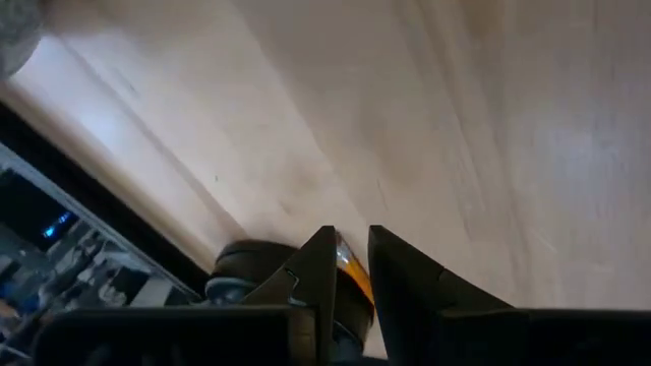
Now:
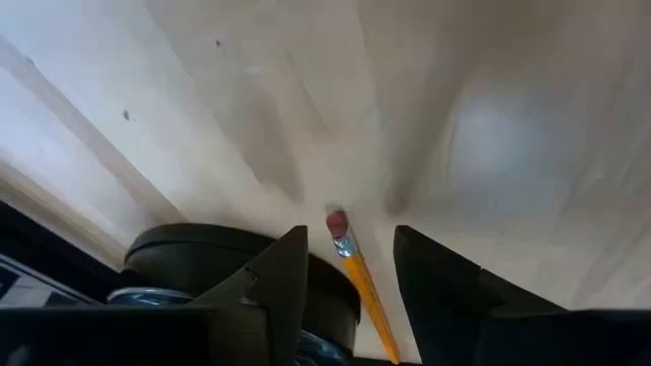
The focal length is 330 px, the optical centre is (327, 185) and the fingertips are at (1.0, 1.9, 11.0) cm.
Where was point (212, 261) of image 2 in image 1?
[264, 263]
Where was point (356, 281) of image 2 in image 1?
[362, 286]
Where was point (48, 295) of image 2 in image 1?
[170, 289]
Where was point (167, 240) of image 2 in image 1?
[239, 250]
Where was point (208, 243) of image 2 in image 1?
[262, 252]
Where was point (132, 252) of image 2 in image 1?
[219, 258]
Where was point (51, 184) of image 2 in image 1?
[176, 213]
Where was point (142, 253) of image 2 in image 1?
[225, 259]
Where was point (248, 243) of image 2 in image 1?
[286, 252]
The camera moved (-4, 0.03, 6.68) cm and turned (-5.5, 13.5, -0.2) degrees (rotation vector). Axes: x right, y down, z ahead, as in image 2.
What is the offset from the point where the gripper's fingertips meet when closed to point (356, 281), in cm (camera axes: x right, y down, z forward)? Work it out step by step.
In image 1: (362, 286)
Lens distortion: small
Without the rotation = (362, 286) rotated by (5.5, -13.5, 0.2) degrees = (284, 252)
Parallax in x = 284 - 356 = -72 px
Pixels from centre = 284 - 327 = -43 px
Depth = (focal length * move right - pixels from centre * move ahead) / parallax = (330 * (-4) - (-43) * 6.68) / (-72) = (-1320 - (-287.24)) / (-72) = -1032.76 / (-72) = 14.3 cm
Right of the camera = (x - centre x) * depth / focal length = (356 - 327) * 14.3 / 330 = 1.3 cm
Down from the camera = (y - centre y) * depth / focal length = (281 - 185) * 14.3 / 330 = 4.2 cm
From the fingertips = (right, down, depth) - fingertips = (1.3, 4.2, 14.3) - (1.0, 1.9, 11.0) = (0.3, 2.3, 3.3) cm
Between the fingers? no
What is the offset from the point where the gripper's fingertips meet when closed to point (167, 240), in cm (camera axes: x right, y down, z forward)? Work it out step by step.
In image 1: (239, 250)
Lens distortion: small
Without the rotation = (239, 250) rotated by (5.5, -13.5, 0.2) degrees = (150, 222)
Parallax in y = 222 - 240 = -18 px
Pixels from centre = 222 - 185 = 37 px
Depth = (focal length * move down - pixels from centre * move ahead) / parallax = (330 * 0.03 - 37 * 6.68) / (-18) = (9.9 - 247.16) / (-18) = -237.26 / (-18) = 13.2 cm
Right of the camera = (x - centre x) * depth / focal length = (167 - 327) * 13.2 / 330 = -6.4 cm
Down from the camera = (y - centre y) * depth / focal length = (240 - 185) * 13.2 / 330 = 2.2 cm
From the fingertips = (right, down, depth) - fingertips = (-6.4, 2.2, 13.2) - (1.0, 1.9, 11.0) = (-7.4, 0.3, 2.2) cm
Between the fingers? no
